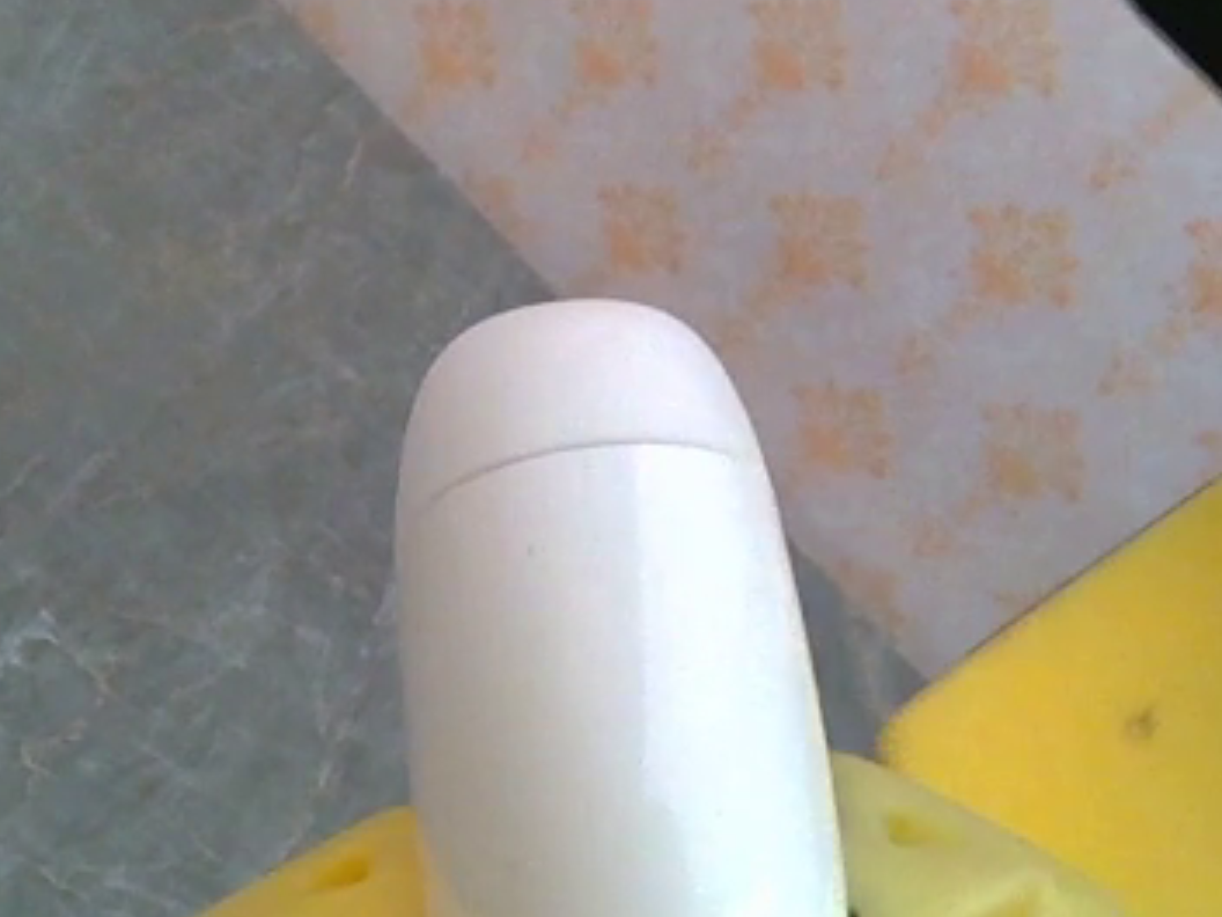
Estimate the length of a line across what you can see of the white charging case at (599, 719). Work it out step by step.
Real size: about 2.1 cm
Edges: (407, 746), (816, 689)
Apparent size = sqrt((816 - 407)^2 + (746 - 689)^2) = 413 px
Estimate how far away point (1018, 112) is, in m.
0.60
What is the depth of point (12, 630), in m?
0.36
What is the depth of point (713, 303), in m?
0.69
